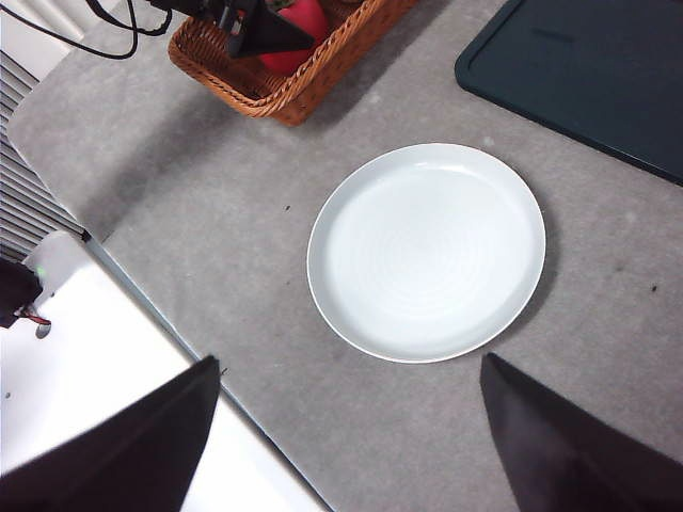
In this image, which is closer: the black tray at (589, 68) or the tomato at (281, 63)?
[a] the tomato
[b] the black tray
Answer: b
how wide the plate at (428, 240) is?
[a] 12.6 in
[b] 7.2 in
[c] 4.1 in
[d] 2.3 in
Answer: b
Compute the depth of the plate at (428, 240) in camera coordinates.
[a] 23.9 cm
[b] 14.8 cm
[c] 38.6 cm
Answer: c
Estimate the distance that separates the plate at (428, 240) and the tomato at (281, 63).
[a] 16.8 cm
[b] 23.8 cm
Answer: b
